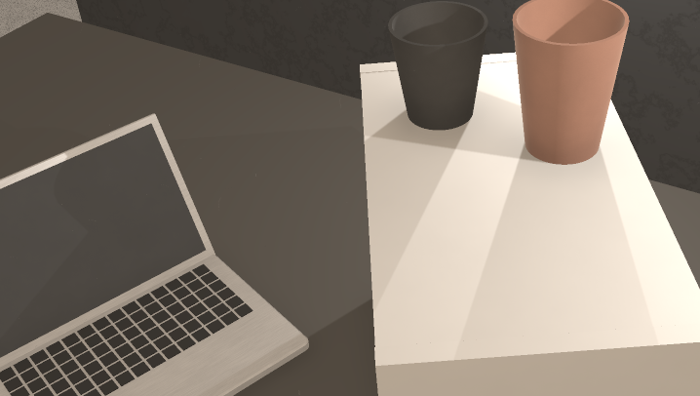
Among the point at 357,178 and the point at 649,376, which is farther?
the point at 357,178

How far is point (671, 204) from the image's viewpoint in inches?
46.38

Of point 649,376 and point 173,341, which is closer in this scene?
point 649,376

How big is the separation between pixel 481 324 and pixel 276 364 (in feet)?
1.426

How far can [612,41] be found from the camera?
26.62 inches

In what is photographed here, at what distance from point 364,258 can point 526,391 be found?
546 millimetres

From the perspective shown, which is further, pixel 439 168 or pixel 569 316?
pixel 439 168

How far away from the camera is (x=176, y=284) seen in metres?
1.114

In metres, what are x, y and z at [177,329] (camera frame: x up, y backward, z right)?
(-0.148, -1.053, -0.194)

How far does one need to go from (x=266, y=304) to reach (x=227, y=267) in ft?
0.287

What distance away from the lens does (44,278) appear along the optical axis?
105.0cm

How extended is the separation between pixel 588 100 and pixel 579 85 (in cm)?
1.9

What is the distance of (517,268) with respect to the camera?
654mm

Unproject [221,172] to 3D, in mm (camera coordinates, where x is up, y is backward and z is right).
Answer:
(37, -1318, -181)

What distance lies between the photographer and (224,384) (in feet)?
3.220

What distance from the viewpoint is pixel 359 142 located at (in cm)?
135.0

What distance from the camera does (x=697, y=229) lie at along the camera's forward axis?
1135 millimetres

